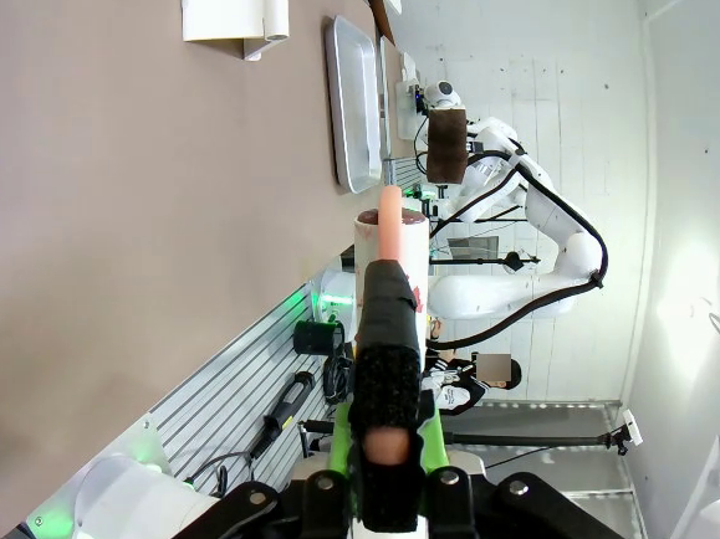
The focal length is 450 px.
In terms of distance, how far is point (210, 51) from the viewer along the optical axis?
17.41 inches

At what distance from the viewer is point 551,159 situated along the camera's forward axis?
360.4cm

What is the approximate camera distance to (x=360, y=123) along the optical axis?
3.289 ft

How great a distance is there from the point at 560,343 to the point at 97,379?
440.5cm

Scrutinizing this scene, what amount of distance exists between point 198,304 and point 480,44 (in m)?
3.795

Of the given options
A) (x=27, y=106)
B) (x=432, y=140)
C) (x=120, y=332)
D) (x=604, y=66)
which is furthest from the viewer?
(x=604, y=66)

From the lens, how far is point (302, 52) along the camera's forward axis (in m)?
0.680

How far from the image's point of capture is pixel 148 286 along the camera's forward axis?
0.370 m

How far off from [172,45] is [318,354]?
0.782 metres

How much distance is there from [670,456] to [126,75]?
12.449 ft

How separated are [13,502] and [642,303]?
14.581 ft

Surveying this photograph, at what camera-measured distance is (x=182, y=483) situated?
0.450 meters

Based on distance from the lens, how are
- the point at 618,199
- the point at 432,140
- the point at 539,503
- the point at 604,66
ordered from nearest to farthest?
the point at 539,503
the point at 432,140
the point at 604,66
the point at 618,199

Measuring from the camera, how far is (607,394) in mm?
4093

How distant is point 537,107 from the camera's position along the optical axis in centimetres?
349.7

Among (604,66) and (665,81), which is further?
(604,66)

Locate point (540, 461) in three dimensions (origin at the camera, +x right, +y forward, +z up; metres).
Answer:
(1.582, 3.482, -1.662)

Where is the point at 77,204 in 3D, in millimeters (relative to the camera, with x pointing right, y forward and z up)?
(-210, 290, 50)

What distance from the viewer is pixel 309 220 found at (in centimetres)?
73.1

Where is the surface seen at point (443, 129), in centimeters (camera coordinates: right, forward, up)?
(17.6, 91.3, 29.5)

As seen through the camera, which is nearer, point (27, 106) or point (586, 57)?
point (27, 106)

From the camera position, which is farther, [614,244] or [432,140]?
[614,244]

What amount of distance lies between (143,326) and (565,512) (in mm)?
365
